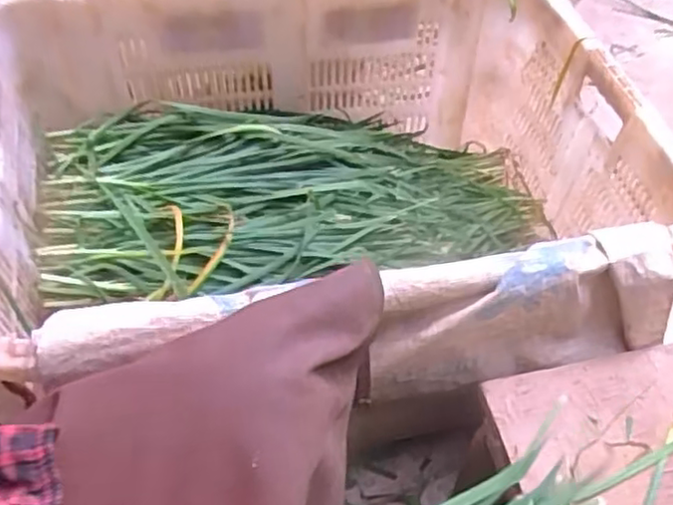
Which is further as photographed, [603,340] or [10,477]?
[603,340]

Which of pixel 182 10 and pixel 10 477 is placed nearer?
pixel 10 477

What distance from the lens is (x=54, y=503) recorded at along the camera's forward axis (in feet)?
1.212

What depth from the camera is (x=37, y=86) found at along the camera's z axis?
2.764 feet

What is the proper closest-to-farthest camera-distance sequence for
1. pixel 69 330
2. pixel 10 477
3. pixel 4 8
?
pixel 10 477 → pixel 69 330 → pixel 4 8

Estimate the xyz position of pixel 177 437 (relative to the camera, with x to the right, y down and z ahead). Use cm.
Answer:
(-9.2, 11.3, 41.2)

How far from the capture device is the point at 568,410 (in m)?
0.558

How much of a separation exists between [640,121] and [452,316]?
34.2cm

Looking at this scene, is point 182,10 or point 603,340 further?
point 182,10

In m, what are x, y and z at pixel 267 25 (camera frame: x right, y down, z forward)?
(-0.077, -0.273, 0.844)

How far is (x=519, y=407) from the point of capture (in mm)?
558

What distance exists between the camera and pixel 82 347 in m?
0.482

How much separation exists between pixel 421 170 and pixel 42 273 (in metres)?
0.494

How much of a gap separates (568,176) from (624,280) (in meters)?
0.319

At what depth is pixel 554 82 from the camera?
85.6cm

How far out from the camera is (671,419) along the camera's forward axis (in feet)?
1.820

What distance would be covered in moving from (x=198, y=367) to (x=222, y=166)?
41.0cm

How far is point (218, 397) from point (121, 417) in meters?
0.056

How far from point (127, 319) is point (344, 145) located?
446mm

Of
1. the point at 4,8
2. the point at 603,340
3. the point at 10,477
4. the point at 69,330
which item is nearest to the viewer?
the point at 10,477

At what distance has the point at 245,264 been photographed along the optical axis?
0.712m

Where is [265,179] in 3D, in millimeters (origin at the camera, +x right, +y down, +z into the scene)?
(-77, -82, 802)

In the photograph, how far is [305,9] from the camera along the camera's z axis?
836mm
